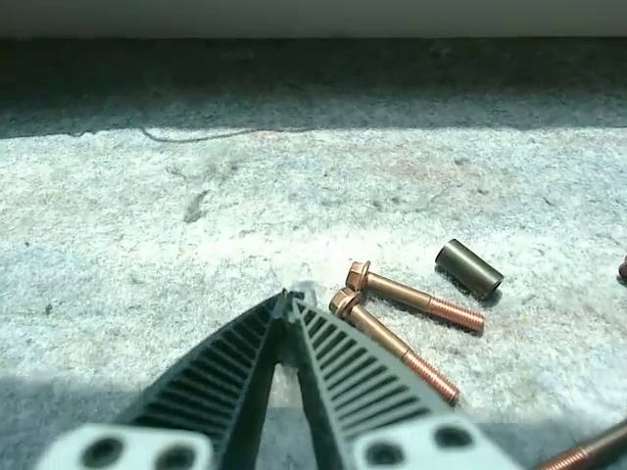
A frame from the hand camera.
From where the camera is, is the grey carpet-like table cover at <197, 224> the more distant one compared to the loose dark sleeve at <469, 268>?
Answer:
yes
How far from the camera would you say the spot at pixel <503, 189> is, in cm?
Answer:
29.9
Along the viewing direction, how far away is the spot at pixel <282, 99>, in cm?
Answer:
36.3
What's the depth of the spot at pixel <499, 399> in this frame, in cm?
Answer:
21.1
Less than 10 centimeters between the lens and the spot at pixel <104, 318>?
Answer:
no
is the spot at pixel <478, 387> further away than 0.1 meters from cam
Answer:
yes
